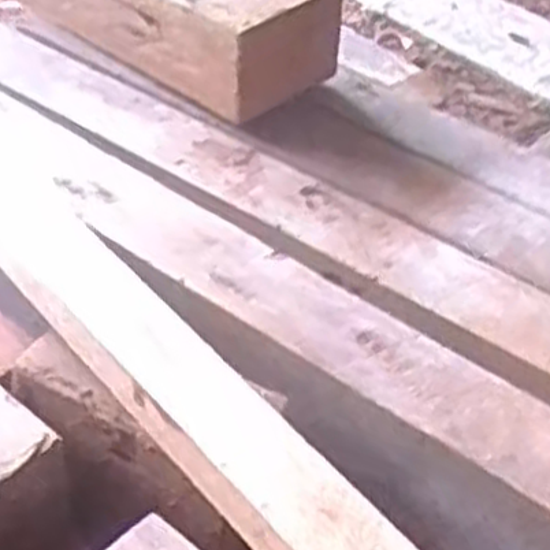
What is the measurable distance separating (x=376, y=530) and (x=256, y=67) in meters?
0.296

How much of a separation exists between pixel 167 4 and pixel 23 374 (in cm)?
23.5

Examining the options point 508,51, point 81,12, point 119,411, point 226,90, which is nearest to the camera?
point 119,411

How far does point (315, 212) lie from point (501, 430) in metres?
0.163

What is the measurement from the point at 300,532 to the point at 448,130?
32.6cm

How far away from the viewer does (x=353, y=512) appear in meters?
0.387

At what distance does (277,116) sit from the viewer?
2.010 ft

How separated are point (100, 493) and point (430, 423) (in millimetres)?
152

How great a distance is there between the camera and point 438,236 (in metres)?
0.550

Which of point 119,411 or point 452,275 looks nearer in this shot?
point 119,411

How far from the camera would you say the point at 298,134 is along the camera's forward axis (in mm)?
602

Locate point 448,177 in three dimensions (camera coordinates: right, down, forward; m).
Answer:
(0.098, -0.055, 0.593)

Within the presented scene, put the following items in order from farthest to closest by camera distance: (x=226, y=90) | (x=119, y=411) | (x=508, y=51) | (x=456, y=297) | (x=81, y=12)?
(x=508, y=51)
(x=81, y=12)
(x=226, y=90)
(x=456, y=297)
(x=119, y=411)

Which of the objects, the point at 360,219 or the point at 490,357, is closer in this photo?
the point at 490,357

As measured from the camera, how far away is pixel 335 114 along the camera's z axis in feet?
2.024

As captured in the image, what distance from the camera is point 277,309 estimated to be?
1.617 ft

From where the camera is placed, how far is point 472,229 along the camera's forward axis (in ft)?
1.824

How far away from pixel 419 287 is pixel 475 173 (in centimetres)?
11.4

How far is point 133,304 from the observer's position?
49.0cm

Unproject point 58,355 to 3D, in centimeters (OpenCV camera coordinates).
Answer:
(-10.1, 3.7, 48.0)

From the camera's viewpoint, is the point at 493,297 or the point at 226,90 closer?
the point at 493,297

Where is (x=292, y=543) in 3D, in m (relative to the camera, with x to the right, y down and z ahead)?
(0.006, 0.098, 0.376)

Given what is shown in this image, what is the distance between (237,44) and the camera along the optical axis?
22.22 inches
